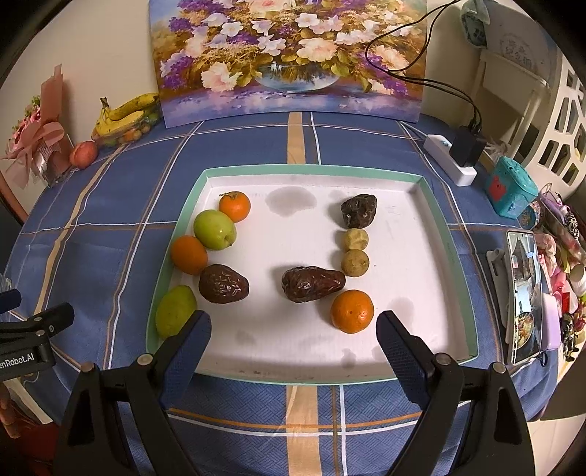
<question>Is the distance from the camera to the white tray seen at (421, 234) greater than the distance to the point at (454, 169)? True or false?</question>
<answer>False.</answer>
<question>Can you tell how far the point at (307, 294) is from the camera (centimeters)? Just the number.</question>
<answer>17.7</answer>
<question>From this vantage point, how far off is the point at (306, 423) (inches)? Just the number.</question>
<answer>5.5</answer>
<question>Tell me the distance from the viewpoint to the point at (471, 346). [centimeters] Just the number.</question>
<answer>14.6</answer>
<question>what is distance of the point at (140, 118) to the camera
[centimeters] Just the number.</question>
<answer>36.6</answer>
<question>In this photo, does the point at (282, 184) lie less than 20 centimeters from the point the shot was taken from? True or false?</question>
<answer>False.</answer>
